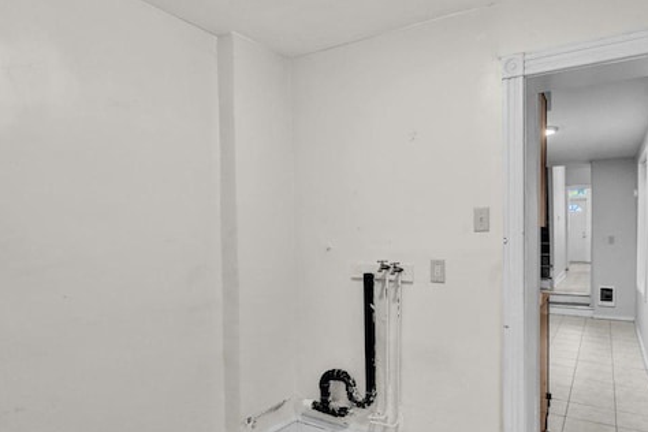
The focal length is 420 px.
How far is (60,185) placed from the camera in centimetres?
188

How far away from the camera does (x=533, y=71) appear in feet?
6.43

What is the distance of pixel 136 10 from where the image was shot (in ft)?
7.07

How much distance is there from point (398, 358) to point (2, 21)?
2364 mm

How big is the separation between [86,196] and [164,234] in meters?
0.42

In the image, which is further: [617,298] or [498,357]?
[617,298]

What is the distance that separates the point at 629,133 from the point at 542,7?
3.64 metres

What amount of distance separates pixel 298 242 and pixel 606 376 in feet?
10.6

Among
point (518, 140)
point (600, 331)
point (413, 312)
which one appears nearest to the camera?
point (518, 140)

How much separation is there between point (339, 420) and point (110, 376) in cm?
135

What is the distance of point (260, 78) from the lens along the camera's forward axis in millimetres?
2686

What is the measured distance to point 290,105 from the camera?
9.49ft

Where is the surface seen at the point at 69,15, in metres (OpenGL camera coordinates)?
(-1.07, 0.84, -1.91)

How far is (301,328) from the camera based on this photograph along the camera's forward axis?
113 inches

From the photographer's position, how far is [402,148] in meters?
2.41

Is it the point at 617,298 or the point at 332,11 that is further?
the point at 617,298

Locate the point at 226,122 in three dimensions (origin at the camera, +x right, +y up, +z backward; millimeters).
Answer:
(-559, 541, -2532)

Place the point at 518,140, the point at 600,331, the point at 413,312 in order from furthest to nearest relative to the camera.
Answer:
the point at 600,331
the point at 413,312
the point at 518,140

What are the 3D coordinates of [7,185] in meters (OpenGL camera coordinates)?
(-1.20, 0.12, -1.73)

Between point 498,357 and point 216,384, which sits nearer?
point 498,357

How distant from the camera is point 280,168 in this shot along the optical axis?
2.81 metres

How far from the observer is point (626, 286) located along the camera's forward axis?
19.7 feet

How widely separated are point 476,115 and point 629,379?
3223mm
